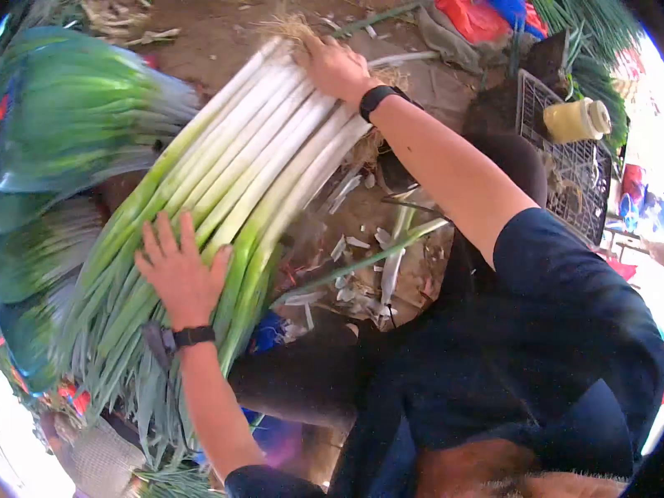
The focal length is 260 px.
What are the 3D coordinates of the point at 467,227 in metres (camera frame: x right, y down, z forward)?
(0.155, -0.024, 0.261)

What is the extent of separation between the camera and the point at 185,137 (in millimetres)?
336

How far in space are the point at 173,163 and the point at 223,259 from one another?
0.181 m

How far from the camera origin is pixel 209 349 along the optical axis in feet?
0.994

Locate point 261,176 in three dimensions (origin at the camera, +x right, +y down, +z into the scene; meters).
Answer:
(-0.102, -0.107, 0.351)

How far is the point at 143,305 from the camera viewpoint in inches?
12.40

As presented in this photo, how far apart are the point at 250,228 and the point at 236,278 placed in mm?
78

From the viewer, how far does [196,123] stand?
0.336 metres

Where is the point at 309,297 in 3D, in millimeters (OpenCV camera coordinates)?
(-72, 155, 807)

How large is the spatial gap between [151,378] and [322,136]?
511mm

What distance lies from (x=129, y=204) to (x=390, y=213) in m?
0.670

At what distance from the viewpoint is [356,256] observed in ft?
2.571

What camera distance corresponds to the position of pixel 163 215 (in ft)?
1.085

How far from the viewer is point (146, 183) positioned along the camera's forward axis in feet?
1.097

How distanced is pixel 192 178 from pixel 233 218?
9.7 centimetres

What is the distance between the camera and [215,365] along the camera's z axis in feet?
0.987

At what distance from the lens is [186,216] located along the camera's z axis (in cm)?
32.9
